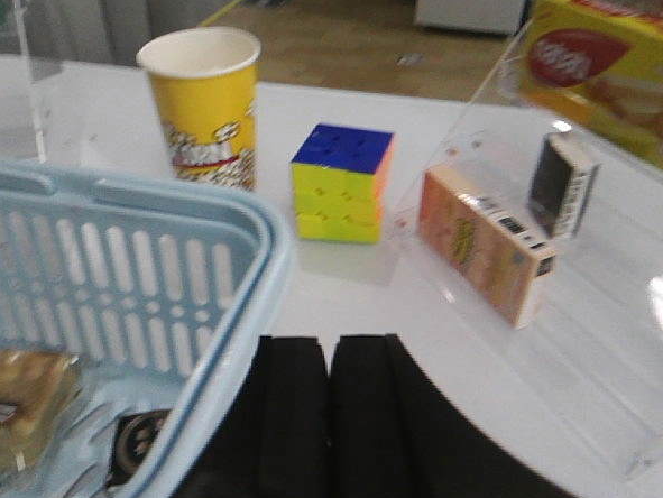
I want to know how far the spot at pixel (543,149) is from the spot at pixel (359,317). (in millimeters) 215 mm
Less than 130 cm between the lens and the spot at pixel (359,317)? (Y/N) Y
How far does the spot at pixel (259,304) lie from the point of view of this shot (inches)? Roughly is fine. 11 in
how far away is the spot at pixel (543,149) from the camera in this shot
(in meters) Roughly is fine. 0.46 m
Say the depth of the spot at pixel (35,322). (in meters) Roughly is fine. 0.43 m
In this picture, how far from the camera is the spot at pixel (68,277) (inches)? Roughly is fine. 16 in
